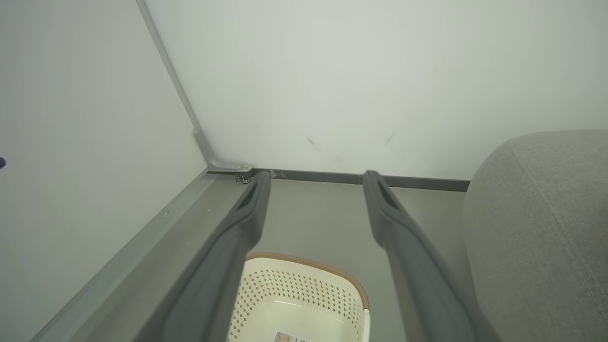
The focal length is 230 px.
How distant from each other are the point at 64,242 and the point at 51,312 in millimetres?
193

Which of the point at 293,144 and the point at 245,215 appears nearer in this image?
the point at 245,215

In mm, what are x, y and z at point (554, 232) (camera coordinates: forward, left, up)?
(284, -314, -57)

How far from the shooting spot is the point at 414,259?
0.235ft

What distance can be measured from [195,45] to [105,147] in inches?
17.89

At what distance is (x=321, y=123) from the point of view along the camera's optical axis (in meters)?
0.84

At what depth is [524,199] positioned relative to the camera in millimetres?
347

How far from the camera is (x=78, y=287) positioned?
25.58 inches

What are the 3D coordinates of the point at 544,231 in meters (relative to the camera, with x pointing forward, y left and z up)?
(0.295, -0.312, -0.057)

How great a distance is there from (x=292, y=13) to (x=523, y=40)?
58.3cm

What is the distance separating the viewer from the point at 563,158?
0.35 metres

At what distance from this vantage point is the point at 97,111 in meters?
0.68

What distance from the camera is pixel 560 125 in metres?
0.61

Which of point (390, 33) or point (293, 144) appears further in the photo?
point (293, 144)

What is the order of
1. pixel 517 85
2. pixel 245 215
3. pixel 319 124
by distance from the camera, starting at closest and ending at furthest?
1. pixel 245 215
2. pixel 517 85
3. pixel 319 124

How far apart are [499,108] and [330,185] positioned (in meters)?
0.59

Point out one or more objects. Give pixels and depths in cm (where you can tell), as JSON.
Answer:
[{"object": "small label", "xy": [285, 337]}, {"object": "seat", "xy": [546, 228], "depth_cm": 29.5}]

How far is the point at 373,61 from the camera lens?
66.5 centimetres
